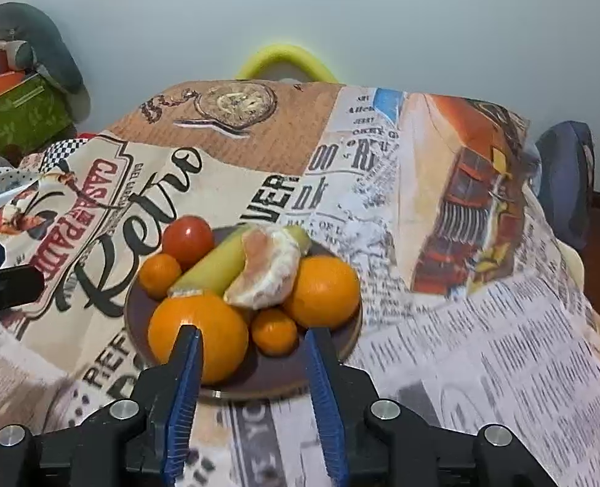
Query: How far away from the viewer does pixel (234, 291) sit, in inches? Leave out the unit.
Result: 10.0
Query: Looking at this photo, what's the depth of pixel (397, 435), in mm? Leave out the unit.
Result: 71
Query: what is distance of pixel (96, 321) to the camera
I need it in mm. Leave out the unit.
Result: 297
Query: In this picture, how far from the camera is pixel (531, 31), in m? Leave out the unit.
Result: 0.966
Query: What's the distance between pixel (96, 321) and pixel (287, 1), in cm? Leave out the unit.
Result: 118.3
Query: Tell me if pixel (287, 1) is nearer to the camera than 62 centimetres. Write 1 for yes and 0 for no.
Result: 0
